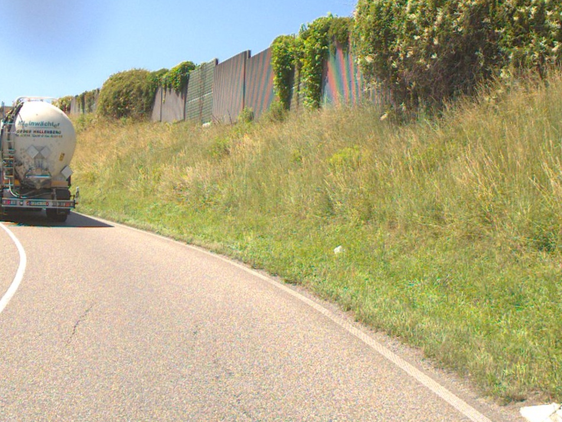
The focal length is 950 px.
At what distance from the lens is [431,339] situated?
28.3ft

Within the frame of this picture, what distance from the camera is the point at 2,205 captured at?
3057 centimetres

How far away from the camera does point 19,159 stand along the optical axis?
94.6 feet

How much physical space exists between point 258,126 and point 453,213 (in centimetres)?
2274

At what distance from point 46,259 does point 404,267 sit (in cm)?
680

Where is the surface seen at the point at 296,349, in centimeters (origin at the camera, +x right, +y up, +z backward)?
(14, -118, -865)

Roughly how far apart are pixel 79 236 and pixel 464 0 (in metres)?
10.8

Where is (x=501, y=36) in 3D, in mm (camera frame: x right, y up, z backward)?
(4835, 3658, -21232)

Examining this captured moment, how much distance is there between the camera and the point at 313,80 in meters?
36.5

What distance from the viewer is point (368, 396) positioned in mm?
6762

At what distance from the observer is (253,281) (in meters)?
14.2

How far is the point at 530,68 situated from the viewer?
20.2 meters

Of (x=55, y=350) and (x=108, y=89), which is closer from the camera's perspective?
(x=55, y=350)

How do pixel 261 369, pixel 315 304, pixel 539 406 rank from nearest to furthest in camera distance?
pixel 539 406 → pixel 261 369 → pixel 315 304

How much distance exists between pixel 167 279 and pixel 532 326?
20.6 feet

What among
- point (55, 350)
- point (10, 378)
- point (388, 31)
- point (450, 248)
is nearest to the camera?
point (10, 378)

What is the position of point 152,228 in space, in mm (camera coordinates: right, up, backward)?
(-3827, -490, -28242)

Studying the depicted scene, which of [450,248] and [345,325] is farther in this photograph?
[450,248]

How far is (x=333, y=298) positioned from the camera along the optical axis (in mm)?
12291

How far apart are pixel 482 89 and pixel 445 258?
247 inches

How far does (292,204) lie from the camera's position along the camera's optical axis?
78.9 feet

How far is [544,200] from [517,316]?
11.1 ft

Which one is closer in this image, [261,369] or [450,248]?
[261,369]
